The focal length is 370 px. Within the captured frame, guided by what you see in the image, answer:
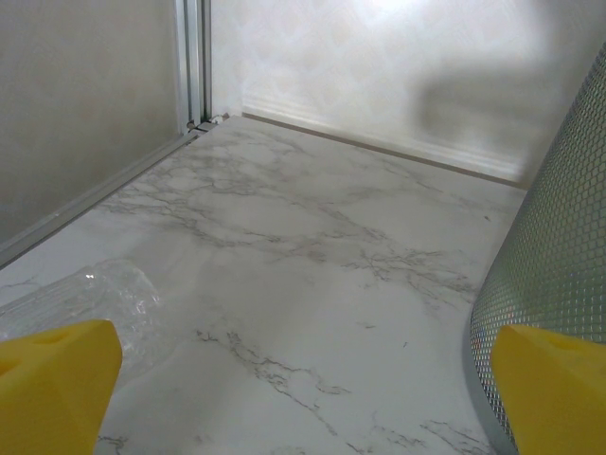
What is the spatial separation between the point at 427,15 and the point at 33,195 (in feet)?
1.412

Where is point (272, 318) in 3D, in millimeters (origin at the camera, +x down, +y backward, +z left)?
(60, -242, 19)

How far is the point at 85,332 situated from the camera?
0.083 meters

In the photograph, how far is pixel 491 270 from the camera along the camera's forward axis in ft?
0.763

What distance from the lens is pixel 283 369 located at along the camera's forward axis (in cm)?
21.3

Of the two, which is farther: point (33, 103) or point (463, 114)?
point (463, 114)

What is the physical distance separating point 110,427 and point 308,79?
1.389 ft

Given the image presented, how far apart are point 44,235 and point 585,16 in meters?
0.521

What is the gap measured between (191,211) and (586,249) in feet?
0.895

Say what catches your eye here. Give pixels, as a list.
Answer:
- clear bottle [86,303]

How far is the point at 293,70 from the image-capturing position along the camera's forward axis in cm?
47.4

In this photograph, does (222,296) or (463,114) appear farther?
(463,114)

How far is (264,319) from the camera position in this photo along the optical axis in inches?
9.43

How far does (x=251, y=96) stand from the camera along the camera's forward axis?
1.678ft

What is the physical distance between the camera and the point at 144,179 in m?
0.353

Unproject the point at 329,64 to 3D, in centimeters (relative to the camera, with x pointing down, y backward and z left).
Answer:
(-19.8, -45.5, -3.5)

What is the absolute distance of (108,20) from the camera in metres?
0.360

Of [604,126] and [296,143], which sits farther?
[296,143]
